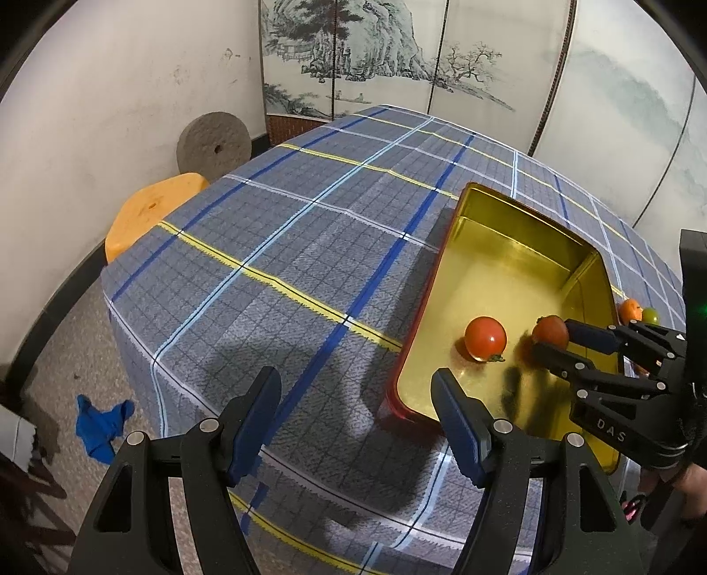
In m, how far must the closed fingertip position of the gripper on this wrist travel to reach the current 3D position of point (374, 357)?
0.05

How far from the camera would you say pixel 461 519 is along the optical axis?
0.12m

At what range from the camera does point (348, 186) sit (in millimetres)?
299

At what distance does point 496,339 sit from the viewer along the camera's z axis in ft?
0.54

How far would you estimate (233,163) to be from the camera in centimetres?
130.5

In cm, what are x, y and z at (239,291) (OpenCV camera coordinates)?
(-9.2, -0.6, 20.5)

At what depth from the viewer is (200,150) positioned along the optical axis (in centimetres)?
109.6

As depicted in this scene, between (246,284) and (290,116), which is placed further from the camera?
(290,116)

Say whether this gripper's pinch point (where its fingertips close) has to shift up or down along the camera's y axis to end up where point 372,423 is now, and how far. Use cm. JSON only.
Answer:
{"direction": "down", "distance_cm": 4.1}

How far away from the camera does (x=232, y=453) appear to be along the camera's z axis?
0.06 m

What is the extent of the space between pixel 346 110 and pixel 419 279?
51.08 inches

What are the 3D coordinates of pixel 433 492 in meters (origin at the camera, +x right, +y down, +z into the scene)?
(0.048, 0.115, 0.127)

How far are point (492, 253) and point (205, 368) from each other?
0.903ft

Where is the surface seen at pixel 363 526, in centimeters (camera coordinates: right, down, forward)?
(0.5, 12.9, 11.5)

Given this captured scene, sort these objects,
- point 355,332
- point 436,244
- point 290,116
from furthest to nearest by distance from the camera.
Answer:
point 290,116 > point 436,244 > point 355,332

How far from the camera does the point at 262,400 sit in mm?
89

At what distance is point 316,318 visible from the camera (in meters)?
0.20

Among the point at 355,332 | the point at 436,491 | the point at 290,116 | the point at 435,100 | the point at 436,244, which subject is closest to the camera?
the point at 436,491

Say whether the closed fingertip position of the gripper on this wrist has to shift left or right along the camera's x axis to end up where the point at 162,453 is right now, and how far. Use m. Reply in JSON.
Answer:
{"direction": "left", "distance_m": 0.060}

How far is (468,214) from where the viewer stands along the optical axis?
0.27 metres

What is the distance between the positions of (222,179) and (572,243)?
1.417 ft

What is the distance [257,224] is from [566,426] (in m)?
0.34

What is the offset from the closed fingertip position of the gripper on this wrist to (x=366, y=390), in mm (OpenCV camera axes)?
(9, 24, 36)

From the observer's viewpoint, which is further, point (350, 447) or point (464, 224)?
point (464, 224)

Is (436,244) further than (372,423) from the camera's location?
Yes

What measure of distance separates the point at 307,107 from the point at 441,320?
1496 millimetres

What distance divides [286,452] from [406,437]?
0.07 metres
